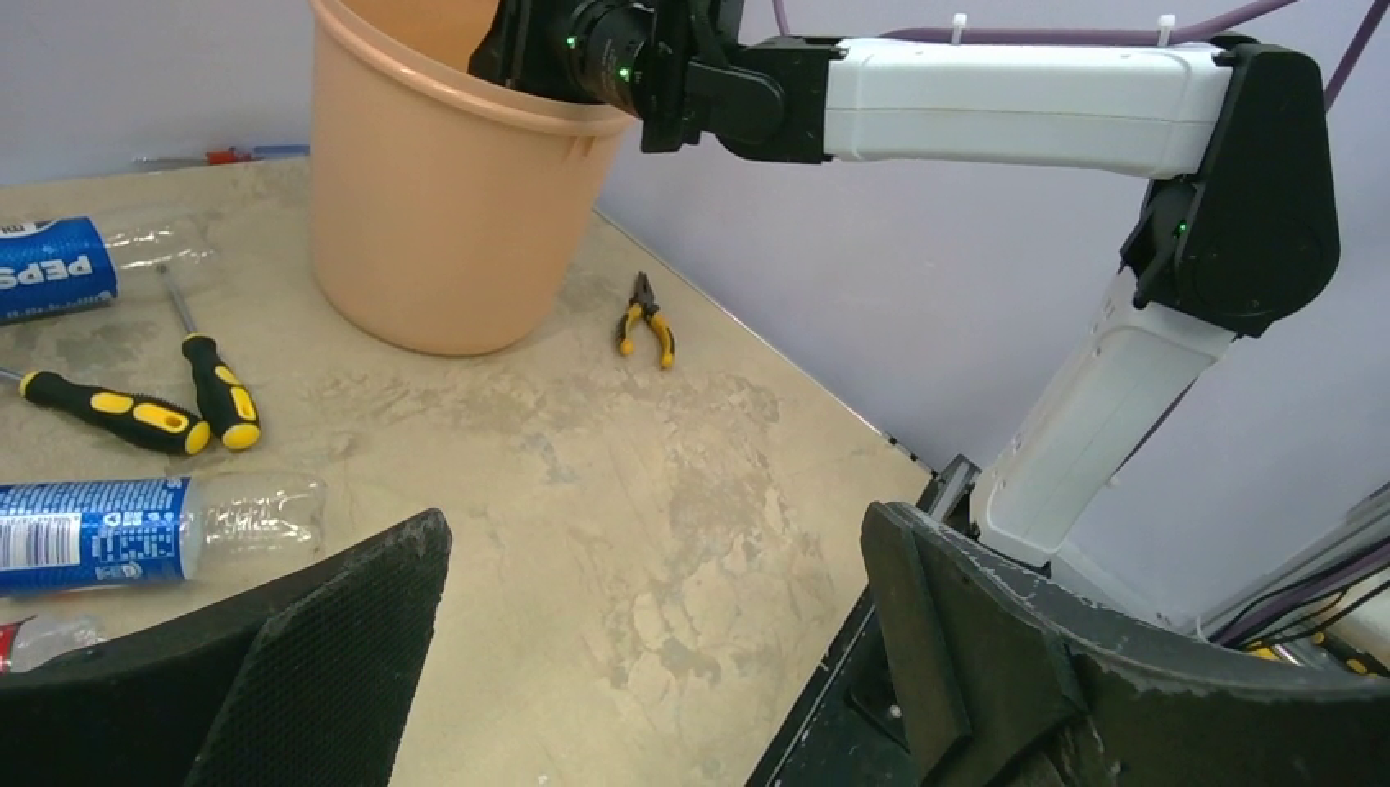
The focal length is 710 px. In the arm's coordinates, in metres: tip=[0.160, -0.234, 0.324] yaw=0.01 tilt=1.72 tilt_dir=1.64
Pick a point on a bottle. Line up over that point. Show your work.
Bottle: at (94, 533)
Spot straight below the gripper: below the picture
Gap right in the picture ≈ -0.208 m
Gap up in the picture ≈ 0.125 m
Picture right, in the arm's axes = (cos(yaw), sin(yaw)) = (cos(0.01), sin(0.01)) = (1.000, 0.010)
Picture up, in the arm's axes = (-sin(yaw), cos(yaw)) = (-0.010, 1.000)
Move = gap right * picture right + gap up * picture up = -0.208 * (1.000, 0.010) + 0.125 * (-0.010, 1.000) = (-0.209, 0.123) m
New position = tip + move = (0.160, -0.234) + (-0.209, 0.123) = (-0.049, -0.111) m
Distance to move = sqrt((-0.209)^2 + 0.123^2) = 0.243 m
Lined up to begin with (within 0.02 m)? 0.243 >= 0.02, so no
